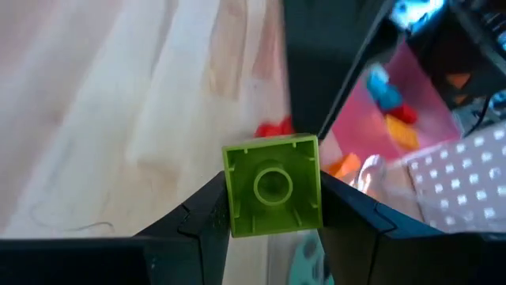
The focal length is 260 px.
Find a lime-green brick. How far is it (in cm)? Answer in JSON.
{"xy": [272, 186], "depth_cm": 9.5}
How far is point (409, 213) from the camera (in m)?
0.33
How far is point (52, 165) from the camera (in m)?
0.17
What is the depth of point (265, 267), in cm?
20.7
